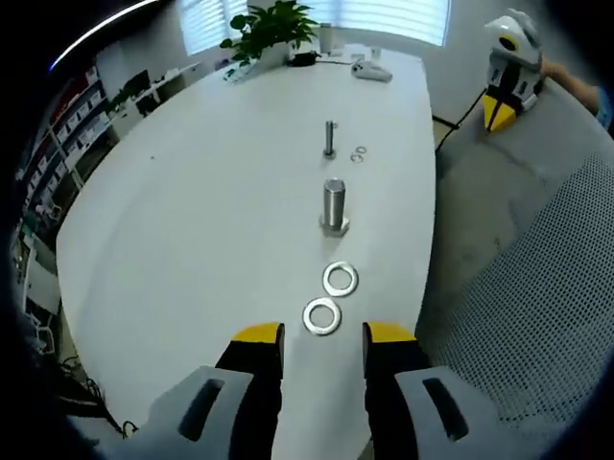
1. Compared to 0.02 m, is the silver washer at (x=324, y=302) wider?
Yep.
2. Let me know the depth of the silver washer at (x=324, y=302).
0.184 m.
